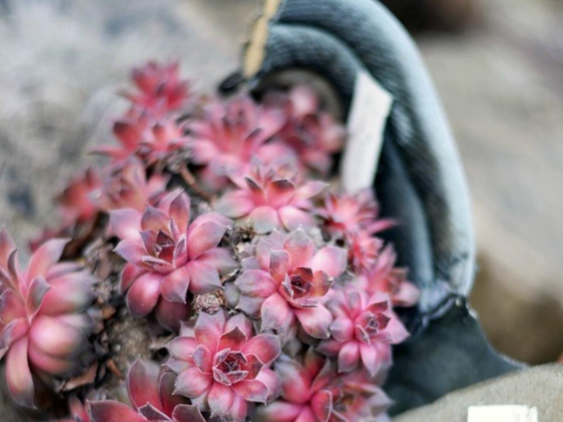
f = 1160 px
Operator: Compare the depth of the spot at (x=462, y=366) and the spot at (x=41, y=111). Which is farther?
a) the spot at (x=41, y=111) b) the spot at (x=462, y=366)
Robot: a
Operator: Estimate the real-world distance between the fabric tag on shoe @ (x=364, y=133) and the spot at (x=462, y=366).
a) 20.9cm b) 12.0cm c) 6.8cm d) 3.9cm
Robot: b
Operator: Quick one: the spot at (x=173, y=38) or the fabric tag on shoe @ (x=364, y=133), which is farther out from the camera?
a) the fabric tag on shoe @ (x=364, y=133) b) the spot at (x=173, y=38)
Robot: b
